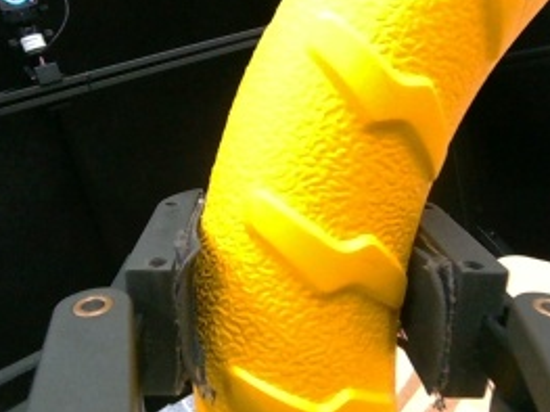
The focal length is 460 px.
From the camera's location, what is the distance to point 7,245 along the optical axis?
99.7 cm

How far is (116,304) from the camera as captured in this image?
0.235 feet

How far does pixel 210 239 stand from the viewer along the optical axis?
8.4cm

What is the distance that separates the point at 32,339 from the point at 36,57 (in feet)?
2.114

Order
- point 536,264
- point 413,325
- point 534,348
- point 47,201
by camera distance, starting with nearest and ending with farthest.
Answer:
point 534,348, point 413,325, point 536,264, point 47,201

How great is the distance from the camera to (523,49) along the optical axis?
47.64 inches

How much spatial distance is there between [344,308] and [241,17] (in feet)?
4.021

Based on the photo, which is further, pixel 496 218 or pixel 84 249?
pixel 496 218

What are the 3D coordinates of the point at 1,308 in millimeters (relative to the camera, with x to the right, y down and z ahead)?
(-624, 234, 1006)

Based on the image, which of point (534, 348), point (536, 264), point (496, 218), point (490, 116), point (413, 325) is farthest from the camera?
point (496, 218)

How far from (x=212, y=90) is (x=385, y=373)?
1144mm

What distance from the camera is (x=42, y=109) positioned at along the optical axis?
0.993m

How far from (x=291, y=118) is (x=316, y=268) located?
0.083 feet

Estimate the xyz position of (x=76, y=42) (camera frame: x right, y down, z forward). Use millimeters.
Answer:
(-448, -368, 999)

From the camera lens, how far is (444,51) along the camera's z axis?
73 mm

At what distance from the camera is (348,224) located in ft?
0.253

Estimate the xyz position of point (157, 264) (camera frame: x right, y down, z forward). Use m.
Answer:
(-0.020, 0.010, 0.078)

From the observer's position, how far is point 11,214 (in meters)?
0.993

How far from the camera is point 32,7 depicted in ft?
2.899

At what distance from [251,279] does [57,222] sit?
3.584 ft

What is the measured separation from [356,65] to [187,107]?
1123 millimetres

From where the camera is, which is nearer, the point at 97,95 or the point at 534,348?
the point at 534,348

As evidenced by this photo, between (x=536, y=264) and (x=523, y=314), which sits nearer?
(x=523, y=314)
